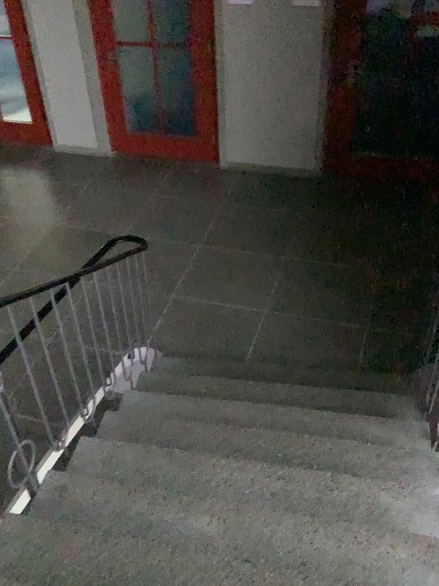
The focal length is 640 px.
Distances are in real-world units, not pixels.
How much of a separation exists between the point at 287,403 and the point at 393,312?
1.50 meters

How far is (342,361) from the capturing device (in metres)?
4.25

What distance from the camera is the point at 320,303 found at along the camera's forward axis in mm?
4816

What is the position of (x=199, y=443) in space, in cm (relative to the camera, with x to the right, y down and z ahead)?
(-10, 71, 302)

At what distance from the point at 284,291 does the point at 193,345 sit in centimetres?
99

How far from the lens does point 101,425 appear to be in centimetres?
315

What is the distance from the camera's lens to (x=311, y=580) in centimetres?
210

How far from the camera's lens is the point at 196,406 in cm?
347

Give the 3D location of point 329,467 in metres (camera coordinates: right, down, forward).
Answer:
(0.49, 0.77, 2.86)

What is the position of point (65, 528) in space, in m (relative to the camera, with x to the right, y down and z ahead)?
(-0.55, 0.84, 2.26)

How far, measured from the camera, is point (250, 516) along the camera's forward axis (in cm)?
244

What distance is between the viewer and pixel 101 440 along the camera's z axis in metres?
2.98

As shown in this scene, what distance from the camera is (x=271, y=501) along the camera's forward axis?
2557mm

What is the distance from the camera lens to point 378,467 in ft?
9.43
